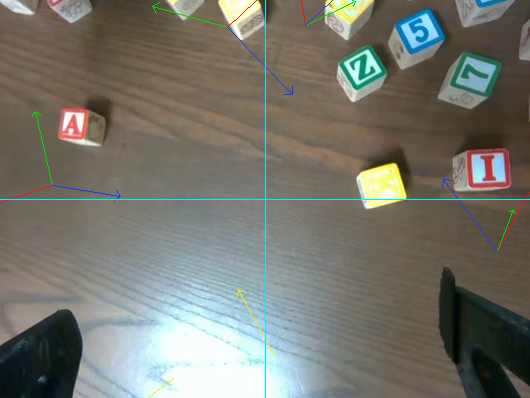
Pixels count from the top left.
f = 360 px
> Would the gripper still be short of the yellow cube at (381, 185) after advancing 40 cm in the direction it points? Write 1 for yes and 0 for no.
0
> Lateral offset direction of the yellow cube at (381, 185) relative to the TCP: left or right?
right
